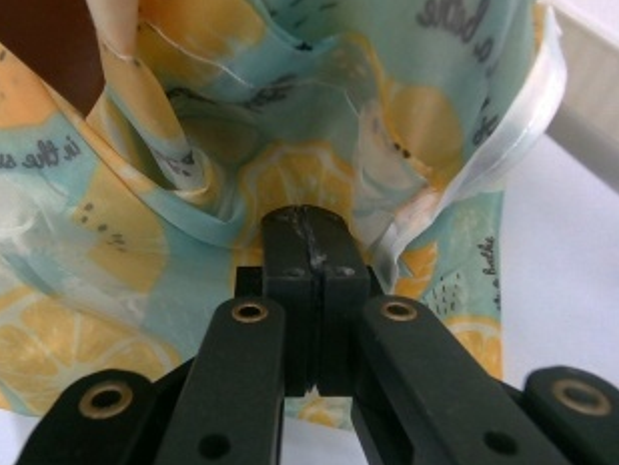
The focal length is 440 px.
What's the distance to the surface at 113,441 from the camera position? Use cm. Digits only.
4.9
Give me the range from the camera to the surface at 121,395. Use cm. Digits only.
5.7
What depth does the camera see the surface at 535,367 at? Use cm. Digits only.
14.3
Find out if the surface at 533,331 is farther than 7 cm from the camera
Yes.
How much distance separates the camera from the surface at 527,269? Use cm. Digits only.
15.6
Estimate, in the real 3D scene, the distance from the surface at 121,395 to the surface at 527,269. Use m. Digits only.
0.142
